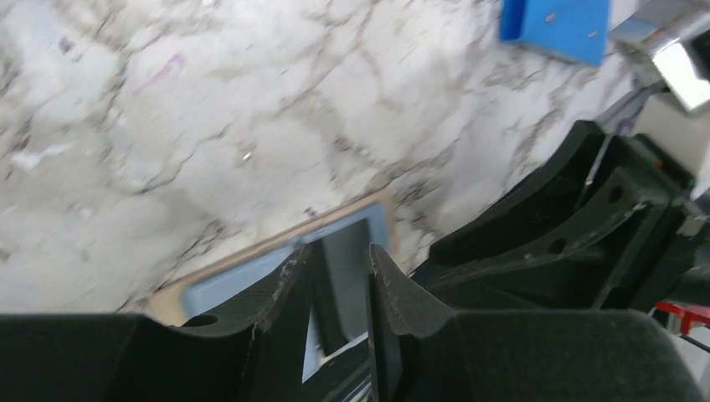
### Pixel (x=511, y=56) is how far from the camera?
0.315m

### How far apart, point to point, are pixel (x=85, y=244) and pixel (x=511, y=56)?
0.333m

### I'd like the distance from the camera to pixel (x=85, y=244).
0.155m

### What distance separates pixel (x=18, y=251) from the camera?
0.142m

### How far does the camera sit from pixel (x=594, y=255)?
0.162m

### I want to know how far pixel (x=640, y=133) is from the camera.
0.179m

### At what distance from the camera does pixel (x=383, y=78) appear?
0.233m

